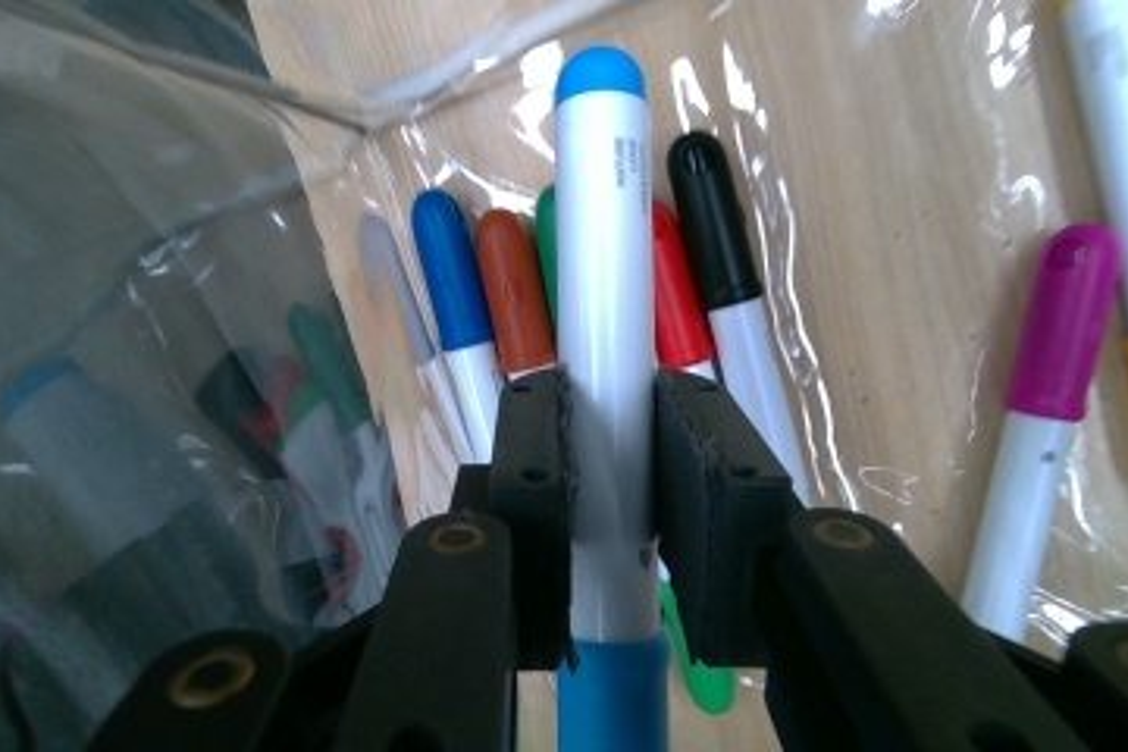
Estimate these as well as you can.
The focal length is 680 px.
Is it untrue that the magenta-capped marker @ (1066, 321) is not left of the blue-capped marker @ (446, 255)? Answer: no
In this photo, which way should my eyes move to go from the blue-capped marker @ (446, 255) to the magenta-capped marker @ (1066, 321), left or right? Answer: right
